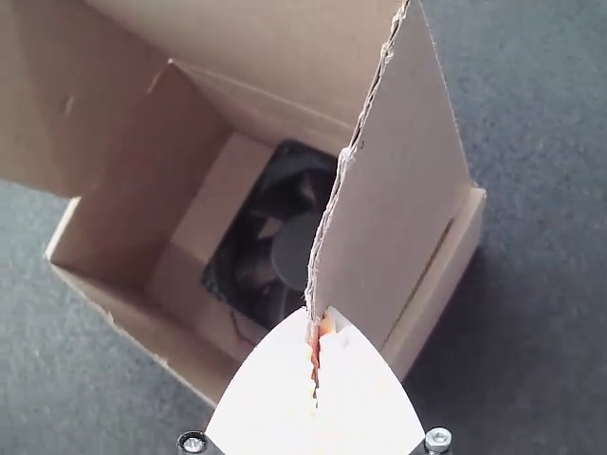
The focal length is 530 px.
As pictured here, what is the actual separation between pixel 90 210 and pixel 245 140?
4.43 inches

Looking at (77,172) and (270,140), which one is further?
(270,140)

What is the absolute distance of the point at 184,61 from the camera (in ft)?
0.780

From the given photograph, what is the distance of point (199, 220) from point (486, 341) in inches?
7.27

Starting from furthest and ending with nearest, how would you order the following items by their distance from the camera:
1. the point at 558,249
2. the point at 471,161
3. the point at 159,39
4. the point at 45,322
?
the point at 45,322 → the point at 471,161 → the point at 558,249 → the point at 159,39

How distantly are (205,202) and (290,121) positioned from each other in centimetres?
10.0

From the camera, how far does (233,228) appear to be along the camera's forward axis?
0.885ft

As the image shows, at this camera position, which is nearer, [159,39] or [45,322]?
[159,39]

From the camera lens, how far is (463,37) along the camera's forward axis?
1.006 ft

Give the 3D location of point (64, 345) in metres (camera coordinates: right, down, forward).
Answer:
(-0.177, 0.077, 0.330)

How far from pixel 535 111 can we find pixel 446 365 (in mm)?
158

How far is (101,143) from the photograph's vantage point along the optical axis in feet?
0.785

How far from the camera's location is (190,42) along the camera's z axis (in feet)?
0.679

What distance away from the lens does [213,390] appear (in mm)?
210

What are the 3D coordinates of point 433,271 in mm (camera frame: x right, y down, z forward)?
(47, 12, 194)

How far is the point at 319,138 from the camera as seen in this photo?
246 millimetres

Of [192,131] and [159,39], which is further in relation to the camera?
[192,131]

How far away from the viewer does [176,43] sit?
0.702ft

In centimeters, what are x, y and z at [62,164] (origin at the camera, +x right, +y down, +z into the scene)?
(-12.0, -3.6, 22.4)

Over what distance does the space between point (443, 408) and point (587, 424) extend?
8.4 centimetres

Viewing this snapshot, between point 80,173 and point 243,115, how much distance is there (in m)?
0.096

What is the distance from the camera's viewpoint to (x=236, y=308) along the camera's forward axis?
268mm

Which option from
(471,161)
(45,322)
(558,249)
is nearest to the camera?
(558,249)
